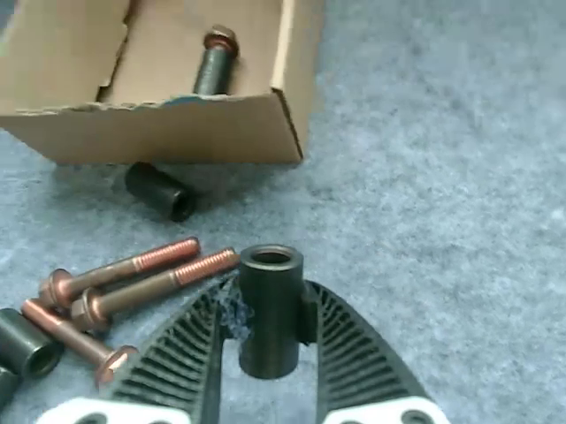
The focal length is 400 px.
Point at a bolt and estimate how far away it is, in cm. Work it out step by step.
Location: (62, 287)
Opposite edges: (39, 298), (177, 241)
Size in pixels = sqrt((177 - 39)**2 + (298 - 241)**2) = 149 px
Actual size ~ 6.7 cm
Distance = focal length * actual size / size in pixels = 400 * 6.7 / 149 = 18.0 cm
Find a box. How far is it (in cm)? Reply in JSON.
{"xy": [99, 72], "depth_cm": 24.1}
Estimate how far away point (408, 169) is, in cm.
18.5
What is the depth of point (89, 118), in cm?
18.1
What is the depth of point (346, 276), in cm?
17.0
